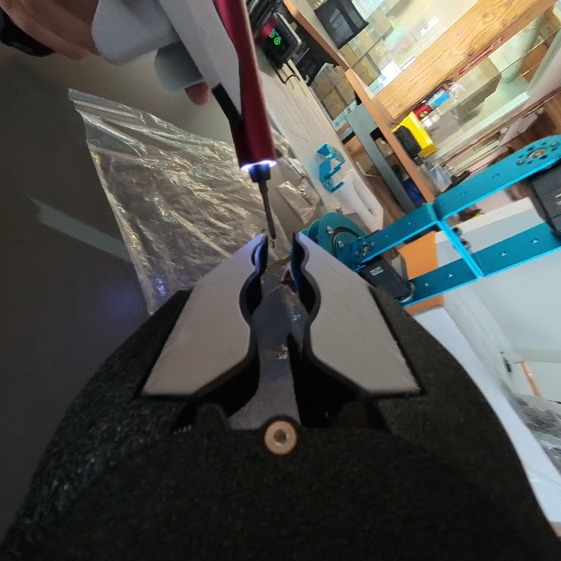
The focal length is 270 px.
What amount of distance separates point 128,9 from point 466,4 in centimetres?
492.3

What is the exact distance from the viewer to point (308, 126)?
52.3 centimetres

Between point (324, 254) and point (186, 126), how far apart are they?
239 millimetres

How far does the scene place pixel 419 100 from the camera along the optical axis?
2.142 meters

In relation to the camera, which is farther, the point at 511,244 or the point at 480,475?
the point at 511,244

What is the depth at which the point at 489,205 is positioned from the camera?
305.5 cm

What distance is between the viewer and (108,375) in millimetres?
69

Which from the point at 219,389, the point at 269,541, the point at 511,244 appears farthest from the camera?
the point at 511,244

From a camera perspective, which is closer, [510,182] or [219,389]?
[219,389]

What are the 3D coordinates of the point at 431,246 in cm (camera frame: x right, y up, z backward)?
(26.2, 6.2, -46.3)

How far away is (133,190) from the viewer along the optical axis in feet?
0.629

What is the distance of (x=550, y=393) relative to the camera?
492 mm

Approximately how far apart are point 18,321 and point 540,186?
0.857 ft

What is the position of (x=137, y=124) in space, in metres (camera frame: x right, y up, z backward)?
(-0.118, 0.131, -0.220)

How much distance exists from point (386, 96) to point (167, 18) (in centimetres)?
277.2

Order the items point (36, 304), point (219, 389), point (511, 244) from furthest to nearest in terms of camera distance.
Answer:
point (511, 244) > point (36, 304) > point (219, 389)

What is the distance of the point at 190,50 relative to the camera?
107mm

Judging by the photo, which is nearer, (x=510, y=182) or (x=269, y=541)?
(x=269, y=541)

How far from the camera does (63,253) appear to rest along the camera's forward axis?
0.147 m

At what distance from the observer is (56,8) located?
0.444 feet

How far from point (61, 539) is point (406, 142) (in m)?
1.479

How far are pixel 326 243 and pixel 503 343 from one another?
0.572 m

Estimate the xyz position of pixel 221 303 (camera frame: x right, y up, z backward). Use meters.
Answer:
(-0.019, -0.007, -0.090)
